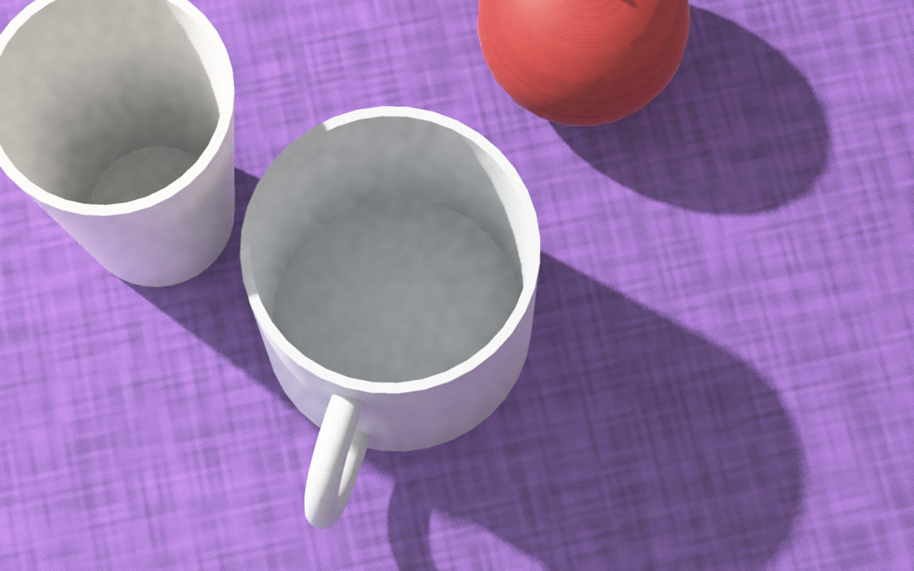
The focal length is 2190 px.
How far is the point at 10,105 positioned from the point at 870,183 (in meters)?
0.293

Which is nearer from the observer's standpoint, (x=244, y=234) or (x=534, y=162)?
(x=244, y=234)

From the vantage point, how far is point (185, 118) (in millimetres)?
727

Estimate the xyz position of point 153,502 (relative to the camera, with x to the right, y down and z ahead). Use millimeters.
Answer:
(-100, 72, 724)

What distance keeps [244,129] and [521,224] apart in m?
0.129

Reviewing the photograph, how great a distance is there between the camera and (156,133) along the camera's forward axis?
0.745 m

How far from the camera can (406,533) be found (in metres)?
0.721

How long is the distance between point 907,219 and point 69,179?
0.932ft

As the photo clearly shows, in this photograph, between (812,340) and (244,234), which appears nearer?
(244,234)

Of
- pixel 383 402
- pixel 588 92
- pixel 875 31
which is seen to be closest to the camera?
pixel 383 402

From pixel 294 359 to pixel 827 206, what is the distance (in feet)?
0.685

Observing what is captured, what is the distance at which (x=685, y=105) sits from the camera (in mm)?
762

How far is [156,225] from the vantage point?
657 mm

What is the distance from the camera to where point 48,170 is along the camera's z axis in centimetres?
70.0

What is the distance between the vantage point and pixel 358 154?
70.1 cm

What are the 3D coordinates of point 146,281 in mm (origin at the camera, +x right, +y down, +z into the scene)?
(-105, -1, 735)

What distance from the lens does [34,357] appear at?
0.738 metres

